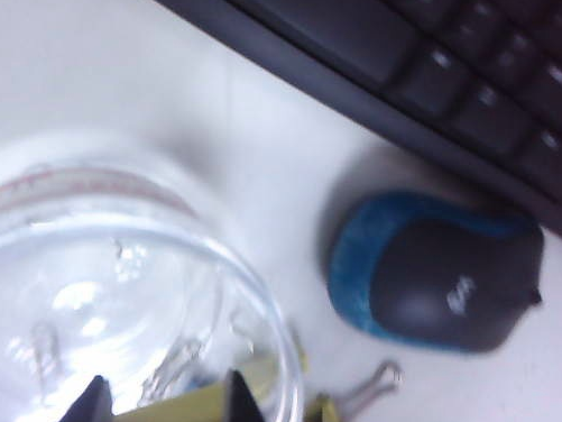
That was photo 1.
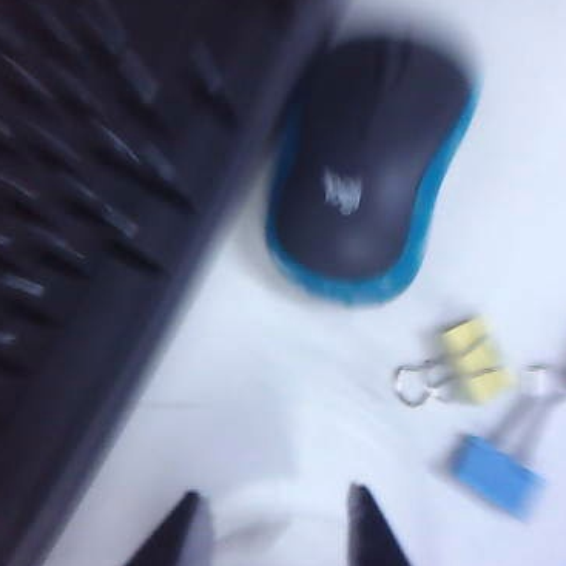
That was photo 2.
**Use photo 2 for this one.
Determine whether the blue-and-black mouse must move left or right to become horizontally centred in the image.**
Left

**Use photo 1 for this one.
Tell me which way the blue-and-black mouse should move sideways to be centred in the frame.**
Left

